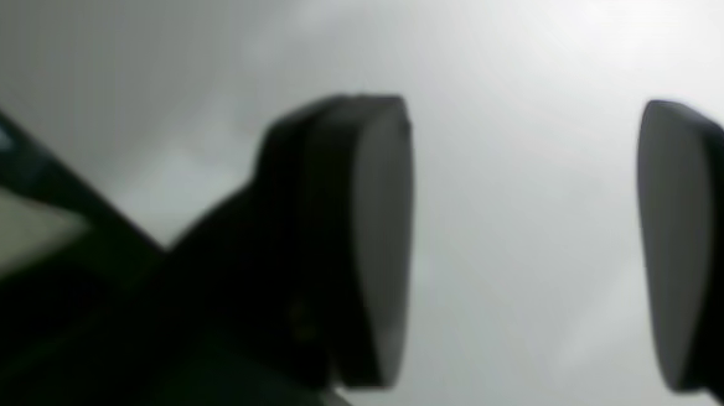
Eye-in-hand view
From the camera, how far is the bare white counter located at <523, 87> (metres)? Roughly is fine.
About 0.24 m.
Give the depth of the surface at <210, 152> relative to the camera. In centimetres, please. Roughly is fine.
About 20 cm.
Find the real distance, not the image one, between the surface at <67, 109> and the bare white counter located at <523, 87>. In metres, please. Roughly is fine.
About 0.14 m.
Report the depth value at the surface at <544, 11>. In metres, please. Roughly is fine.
About 0.23 m.
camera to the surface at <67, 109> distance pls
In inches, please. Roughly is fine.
About 7 in.
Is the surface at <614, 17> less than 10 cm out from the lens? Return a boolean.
False
